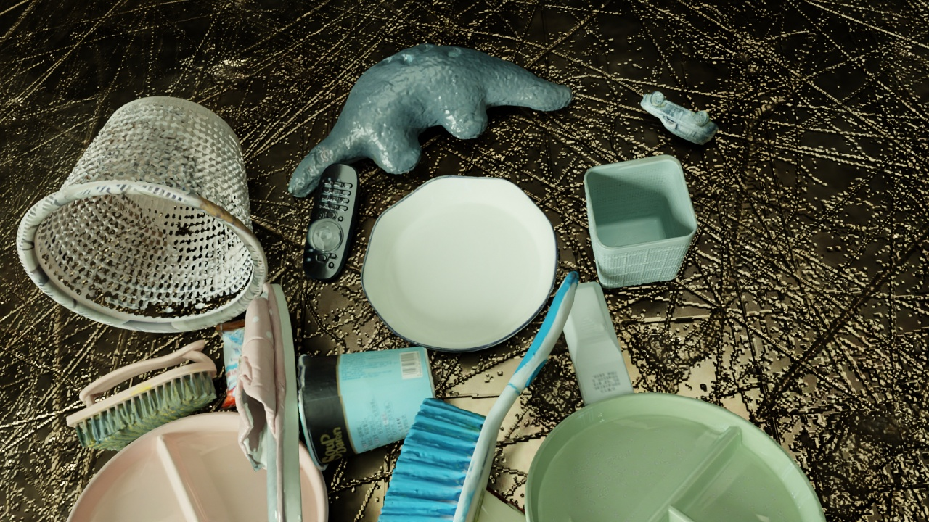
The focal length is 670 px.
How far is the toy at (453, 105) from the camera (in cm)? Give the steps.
Endpoints: (290, 193), (557, 83)
Actual span ≈ 34.2 cm
Span in pixels = √((557 − 290)² + (193 − 83)²) = 289 px
Depth = focal length × actual span / span in pixels = 670 × 34.2 / 289 = 79.3 cm
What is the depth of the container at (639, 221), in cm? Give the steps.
Endpoints: (632, 160), (652, 282)
Actual span ≈ 12.2 cm
Span in pixels = √((652 − 632)² + (282 − 160)²) = 124 px
Depth = focal length × actual span / span in pixels = 670 × 12.2 / 124 = 65.9 cm
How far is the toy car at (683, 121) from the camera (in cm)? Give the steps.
Endpoints: (640, 102), (715, 133)
Actual span ≈ 9.1 cm
Span in pixels = √((715 − 640)² + (133 − 102)²) = 81 px
Depth = focal length × actual span / span in pixels = 670 × 9.1 / 81 = 75.3 cm
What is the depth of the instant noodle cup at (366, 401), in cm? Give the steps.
Endpoints: (298, 396), (434, 396)
Actual span ≈ 12.9 cm
Span in pixels = 434 − 298 = 136 px
Depth = focal length × actual span / span in pixels = 670 × 12.9 / 136 = 63.6 cm
